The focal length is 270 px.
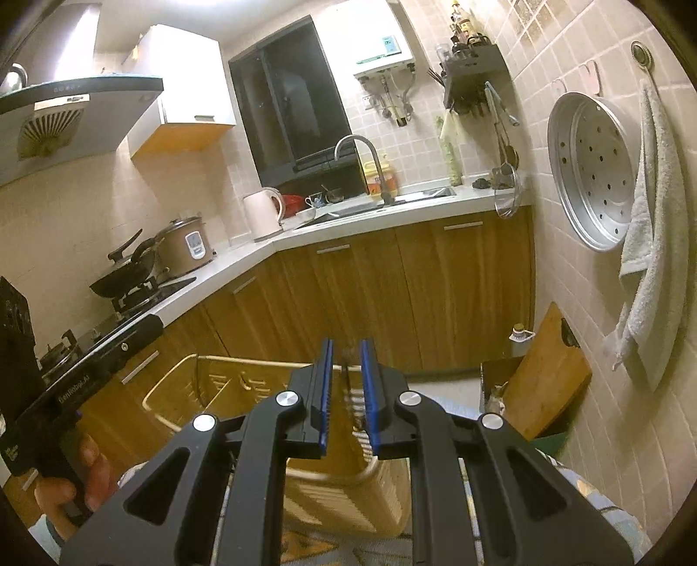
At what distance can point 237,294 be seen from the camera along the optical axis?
2.952ft

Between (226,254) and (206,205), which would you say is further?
(206,205)

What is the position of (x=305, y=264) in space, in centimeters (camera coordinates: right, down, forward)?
(-17.8, -8.4, 111.5)

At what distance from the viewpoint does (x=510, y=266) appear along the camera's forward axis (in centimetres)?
86.1

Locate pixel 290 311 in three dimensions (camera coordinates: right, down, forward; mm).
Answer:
(-260, 125, 1193)

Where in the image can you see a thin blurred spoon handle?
[349, 392]

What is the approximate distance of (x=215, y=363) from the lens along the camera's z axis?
0.200 meters

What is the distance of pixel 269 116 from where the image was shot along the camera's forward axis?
4.926 feet

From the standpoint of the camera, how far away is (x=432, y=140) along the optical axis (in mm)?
1246

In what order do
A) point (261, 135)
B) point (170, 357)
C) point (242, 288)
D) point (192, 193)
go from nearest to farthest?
1. point (170, 357)
2. point (242, 288)
3. point (192, 193)
4. point (261, 135)

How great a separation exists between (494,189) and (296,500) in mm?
1073

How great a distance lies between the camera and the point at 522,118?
0.571 meters

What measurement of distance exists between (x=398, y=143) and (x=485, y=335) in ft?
3.537

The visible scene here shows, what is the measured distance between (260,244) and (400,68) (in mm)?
1172

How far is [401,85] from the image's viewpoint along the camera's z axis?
1.118 metres

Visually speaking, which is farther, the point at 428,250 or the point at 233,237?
the point at 233,237

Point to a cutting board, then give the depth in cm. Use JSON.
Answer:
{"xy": [545, 375], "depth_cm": 59.9}

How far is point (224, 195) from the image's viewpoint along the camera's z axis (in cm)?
146.8

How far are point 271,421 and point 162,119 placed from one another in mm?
1310
